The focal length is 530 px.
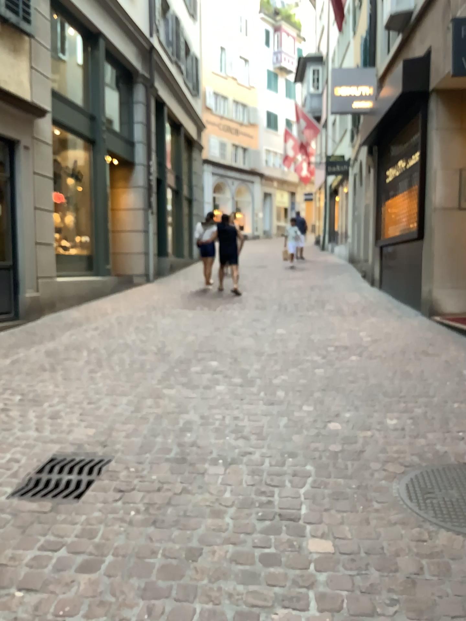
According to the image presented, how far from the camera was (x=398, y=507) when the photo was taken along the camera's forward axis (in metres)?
2.35

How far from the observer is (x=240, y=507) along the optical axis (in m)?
2.37

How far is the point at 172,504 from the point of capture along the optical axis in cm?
241

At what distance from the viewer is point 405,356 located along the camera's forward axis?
4.86m

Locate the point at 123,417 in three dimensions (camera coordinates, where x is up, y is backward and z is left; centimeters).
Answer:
(-76, -352, 72)

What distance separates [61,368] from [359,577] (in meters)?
3.37

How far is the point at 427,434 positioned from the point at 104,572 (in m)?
2.04

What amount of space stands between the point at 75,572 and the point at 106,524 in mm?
321

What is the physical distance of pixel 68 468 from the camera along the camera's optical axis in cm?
283

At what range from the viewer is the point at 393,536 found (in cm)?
213

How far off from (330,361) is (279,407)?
50.5 inches

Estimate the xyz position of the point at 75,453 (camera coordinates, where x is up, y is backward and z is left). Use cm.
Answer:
(-86, -300, 89)

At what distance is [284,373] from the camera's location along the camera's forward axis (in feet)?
14.6

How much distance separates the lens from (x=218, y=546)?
2098 mm

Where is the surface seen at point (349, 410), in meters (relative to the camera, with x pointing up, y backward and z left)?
(-0.72, -3.56, -0.79)

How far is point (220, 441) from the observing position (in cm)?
309

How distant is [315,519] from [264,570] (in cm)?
40
